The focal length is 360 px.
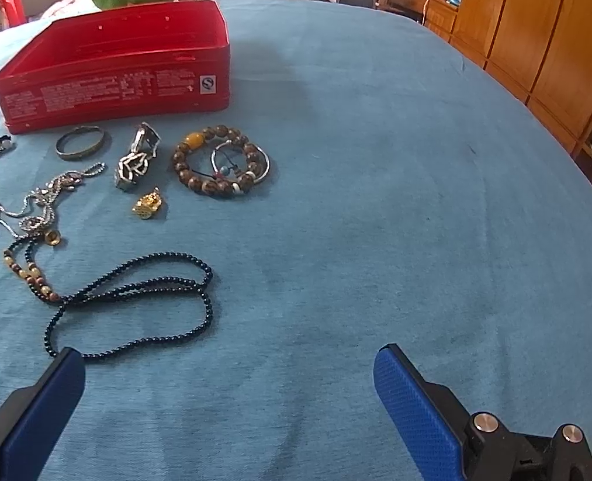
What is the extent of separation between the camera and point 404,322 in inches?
8.40

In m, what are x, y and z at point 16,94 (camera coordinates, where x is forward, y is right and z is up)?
(0.249, -0.264, 0.148)

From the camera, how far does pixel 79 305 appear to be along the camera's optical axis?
18.3 cm

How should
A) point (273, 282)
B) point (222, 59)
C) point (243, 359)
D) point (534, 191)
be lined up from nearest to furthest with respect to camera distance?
point (243, 359)
point (273, 282)
point (222, 59)
point (534, 191)

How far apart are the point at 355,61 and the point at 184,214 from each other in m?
0.378

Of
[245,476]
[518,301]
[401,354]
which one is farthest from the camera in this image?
[518,301]

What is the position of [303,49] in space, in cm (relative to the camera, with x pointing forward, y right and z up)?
(48.3, 2.2, 28.3)

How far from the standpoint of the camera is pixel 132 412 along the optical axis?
0.498 feet

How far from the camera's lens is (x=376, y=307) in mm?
218

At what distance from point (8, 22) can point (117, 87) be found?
2385 mm

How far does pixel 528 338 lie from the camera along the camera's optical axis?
0.218 m

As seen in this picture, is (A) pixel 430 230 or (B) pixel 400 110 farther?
(B) pixel 400 110

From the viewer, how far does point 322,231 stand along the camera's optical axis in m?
0.251

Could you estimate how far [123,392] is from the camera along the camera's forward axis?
0.157 m

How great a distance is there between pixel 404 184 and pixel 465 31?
6.808 ft

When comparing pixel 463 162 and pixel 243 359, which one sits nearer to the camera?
pixel 243 359

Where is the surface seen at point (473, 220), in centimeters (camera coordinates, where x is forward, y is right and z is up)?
(28.9, 15.8, 1.8)

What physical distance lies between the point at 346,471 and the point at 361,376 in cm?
5.4

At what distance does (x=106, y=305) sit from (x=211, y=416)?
90mm

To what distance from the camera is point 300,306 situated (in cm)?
21.0

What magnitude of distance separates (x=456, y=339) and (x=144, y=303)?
0.196 m

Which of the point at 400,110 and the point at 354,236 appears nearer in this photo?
the point at 354,236

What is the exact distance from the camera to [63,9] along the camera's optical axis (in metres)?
1.627
